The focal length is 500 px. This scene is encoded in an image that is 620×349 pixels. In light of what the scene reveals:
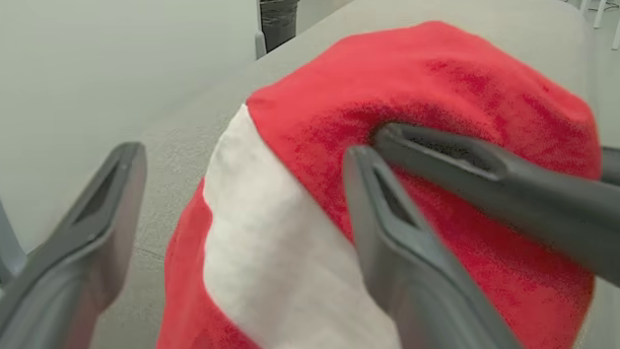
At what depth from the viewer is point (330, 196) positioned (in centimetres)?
12.0

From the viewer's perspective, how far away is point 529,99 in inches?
4.86

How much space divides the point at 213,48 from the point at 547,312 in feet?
3.984

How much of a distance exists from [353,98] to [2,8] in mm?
789

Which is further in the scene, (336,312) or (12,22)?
(12,22)

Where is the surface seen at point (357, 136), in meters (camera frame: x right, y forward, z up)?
(0.011, 0.121, 0.009)

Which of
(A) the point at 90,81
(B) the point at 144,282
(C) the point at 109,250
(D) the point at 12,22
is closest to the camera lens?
(C) the point at 109,250

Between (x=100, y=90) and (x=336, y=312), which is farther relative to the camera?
(x=100, y=90)

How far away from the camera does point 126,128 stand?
39.47 inches

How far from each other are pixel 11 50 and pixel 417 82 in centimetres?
80.0

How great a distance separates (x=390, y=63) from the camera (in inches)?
5.04

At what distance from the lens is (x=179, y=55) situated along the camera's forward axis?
112.3 centimetres

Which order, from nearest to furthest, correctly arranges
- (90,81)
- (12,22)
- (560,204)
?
(560,204)
(12,22)
(90,81)

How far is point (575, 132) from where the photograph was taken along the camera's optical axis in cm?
12.2

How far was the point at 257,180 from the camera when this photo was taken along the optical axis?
120mm

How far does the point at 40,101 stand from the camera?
0.794 metres

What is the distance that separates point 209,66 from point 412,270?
123.1cm

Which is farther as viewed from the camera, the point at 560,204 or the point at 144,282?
the point at 144,282

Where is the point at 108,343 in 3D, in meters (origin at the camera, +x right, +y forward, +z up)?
(-0.200, 0.487, -0.169)

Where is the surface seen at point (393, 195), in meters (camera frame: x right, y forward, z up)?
(0.014, 0.091, -0.003)

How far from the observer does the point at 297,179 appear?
118 mm
